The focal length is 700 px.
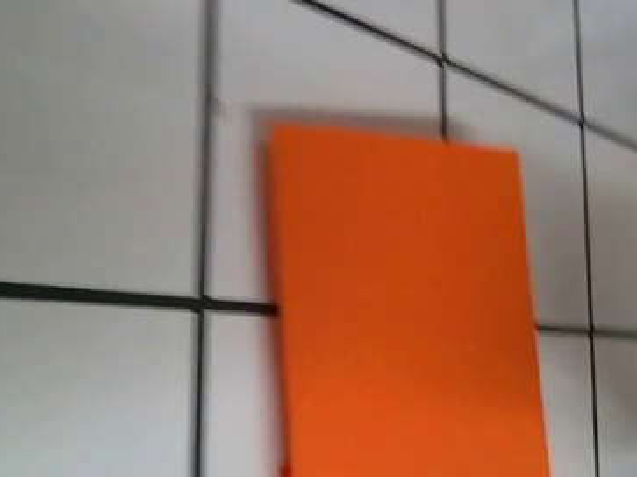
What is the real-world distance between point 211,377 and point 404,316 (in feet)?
0.235

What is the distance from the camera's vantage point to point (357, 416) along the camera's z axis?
213 mm

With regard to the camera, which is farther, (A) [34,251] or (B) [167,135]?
(B) [167,135]

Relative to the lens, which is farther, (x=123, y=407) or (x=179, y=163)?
(x=179, y=163)

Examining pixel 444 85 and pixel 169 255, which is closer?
pixel 169 255

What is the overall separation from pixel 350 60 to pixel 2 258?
13.0 cm

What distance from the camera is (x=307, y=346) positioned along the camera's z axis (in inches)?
8.11

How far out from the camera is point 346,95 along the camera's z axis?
0.764 ft

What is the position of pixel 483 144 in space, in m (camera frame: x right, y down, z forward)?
(0.066, -0.037, 0.277)

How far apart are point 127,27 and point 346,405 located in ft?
0.406

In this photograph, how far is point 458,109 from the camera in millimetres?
270

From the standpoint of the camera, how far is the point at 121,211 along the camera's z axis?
7.02 inches

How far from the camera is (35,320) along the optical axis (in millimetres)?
161

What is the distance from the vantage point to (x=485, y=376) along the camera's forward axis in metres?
0.243

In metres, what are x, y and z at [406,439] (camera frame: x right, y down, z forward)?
(0.029, 0.065, 0.221)

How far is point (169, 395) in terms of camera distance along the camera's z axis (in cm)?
17.8

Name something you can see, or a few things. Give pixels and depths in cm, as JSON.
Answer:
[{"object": "paper", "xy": [411, 421], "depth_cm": 22.3}]

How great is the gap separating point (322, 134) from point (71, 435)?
0.115 meters
